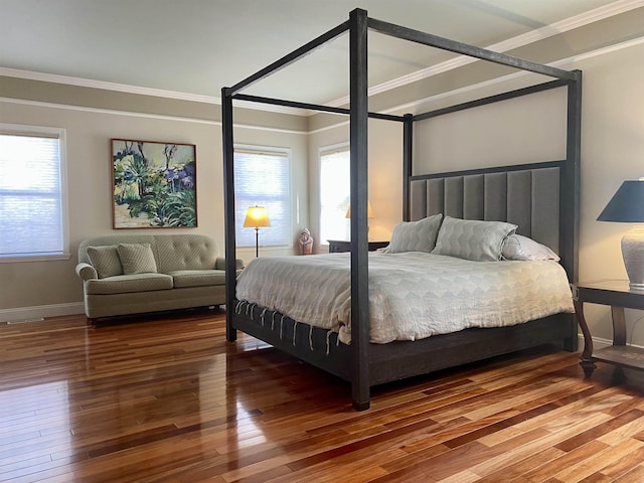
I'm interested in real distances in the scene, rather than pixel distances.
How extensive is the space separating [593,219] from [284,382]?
8.85 feet

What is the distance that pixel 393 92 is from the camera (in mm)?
5797

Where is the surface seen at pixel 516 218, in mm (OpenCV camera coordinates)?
(1680, -195, 4344)

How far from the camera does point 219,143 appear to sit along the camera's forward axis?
263 inches

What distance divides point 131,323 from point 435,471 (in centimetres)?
401

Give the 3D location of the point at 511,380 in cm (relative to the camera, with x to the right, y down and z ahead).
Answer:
(125, 92, 331)

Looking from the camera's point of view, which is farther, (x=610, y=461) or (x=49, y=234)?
(x=49, y=234)

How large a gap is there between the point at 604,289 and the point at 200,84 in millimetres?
4690

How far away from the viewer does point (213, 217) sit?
6676mm

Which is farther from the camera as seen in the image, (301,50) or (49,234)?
(49,234)

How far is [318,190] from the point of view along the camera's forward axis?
7.24 m

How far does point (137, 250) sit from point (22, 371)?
2257mm

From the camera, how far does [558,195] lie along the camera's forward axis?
4012 mm

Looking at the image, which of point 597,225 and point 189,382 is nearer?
point 189,382

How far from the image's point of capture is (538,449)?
2.33 meters

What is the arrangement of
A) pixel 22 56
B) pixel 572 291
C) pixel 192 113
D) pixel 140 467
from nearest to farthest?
pixel 140 467 < pixel 572 291 < pixel 22 56 < pixel 192 113

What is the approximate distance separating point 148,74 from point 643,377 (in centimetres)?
532

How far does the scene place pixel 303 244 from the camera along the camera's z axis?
7.19 m

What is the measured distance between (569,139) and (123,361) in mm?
3863

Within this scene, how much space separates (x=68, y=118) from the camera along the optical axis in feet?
18.6

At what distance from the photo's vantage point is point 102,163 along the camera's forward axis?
5.90 m

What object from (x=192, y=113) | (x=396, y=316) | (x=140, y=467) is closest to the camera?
(x=140, y=467)

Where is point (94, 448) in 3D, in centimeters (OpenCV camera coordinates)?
(-107, 97, 237)
